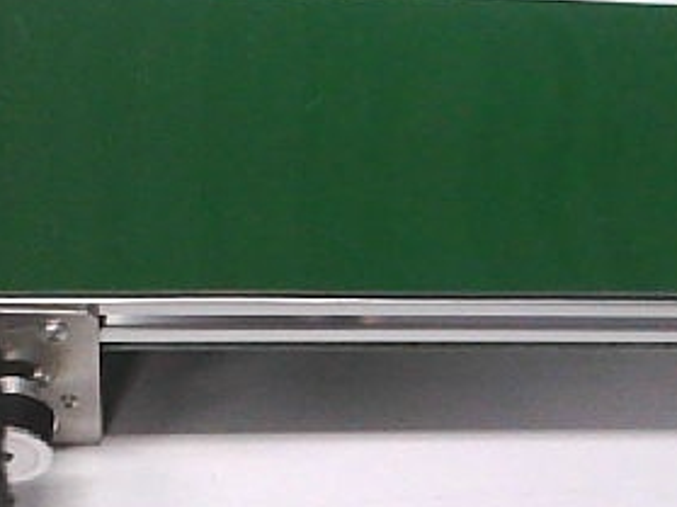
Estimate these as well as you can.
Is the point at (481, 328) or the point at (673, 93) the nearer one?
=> The point at (481, 328)
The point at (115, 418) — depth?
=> 0.403 metres
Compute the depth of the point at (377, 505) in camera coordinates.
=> 0.389 metres
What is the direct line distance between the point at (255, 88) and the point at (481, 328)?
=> 0.117 metres
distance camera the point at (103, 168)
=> 0.381 metres
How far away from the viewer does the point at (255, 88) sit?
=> 0.410 metres
